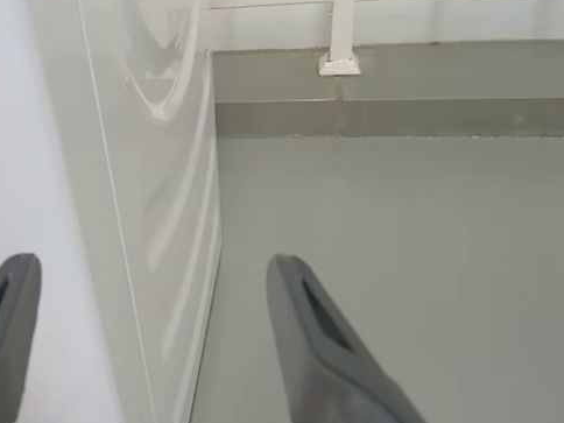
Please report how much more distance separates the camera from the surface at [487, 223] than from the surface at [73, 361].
57.3 cm
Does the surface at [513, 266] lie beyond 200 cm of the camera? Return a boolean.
false
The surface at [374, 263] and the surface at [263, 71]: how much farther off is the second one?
28.9 cm
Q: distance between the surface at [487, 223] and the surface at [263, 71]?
46.3 cm
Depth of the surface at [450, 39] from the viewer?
120.3 cm
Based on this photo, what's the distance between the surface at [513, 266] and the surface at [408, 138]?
33.0 cm
